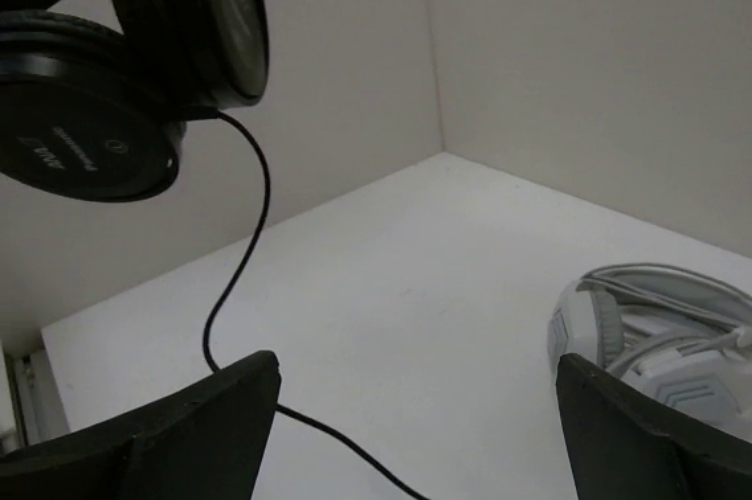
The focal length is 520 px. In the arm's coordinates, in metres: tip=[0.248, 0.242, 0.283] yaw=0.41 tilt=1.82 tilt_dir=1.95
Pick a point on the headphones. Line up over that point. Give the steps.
Headphones: pixel (678, 333)
Where the gripper would land: below the picture
Error right in the picture ≈ 0.170 m
Error up in the picture ≈ 0.192 m
Picture right, in the arm's axes = (cos(yaw), sin(yaw)) = (cos(0.41), sin(0.41)) = (0.917, 0.399)
Picture up, in the arm's axes = (-sin(yaw), cos(yaw)) = (-0.399, 0.917)
Move = error right × picture right + error up × picture up = 0.170 × (0.917, 0.399) + 0.192 × (-0.399, 0.917) = (0.079, 0.244) m
New position = tip + move = (0.248, 0.242) + (0.079, 0.244) = (0.327, 0.486) m
Length of the move = √(0.079² + 0.244²) = 0.256 m
Lined up before the move (within 0.02 m)? 0.256 ≥ 0.02, so no
